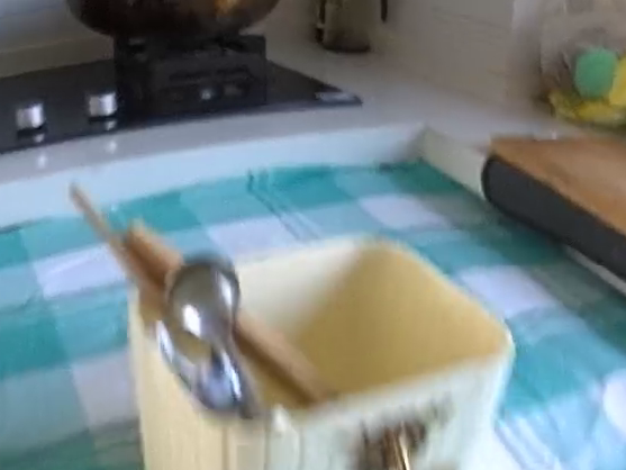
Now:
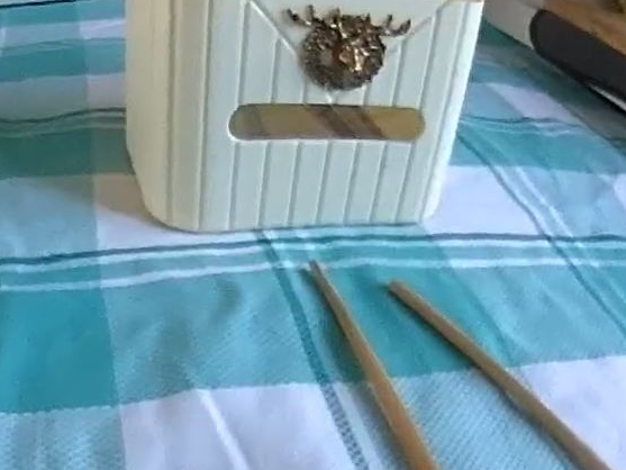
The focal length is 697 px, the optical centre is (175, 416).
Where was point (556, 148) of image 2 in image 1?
[543, 364]
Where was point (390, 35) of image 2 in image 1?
[432, 420]
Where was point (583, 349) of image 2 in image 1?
out of view
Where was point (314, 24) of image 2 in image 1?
[365, 440]
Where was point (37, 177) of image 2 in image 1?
out of view
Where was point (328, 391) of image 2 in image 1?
out of view
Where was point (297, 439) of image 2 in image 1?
out of view
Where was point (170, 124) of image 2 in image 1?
out of view
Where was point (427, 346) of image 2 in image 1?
out of view
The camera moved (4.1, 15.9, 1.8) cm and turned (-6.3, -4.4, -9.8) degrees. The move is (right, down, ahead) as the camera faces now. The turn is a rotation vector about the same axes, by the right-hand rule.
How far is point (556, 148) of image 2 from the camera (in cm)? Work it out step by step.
Match in image 1: (543, 364)
Lens distortion: too large to triangulate
Depth ≈ 43.0 cm
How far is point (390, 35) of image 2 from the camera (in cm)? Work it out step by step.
Match in image 1: (432, 420)
Lens distortion: too large to triangulate
Depth ≈ 26.2 cm
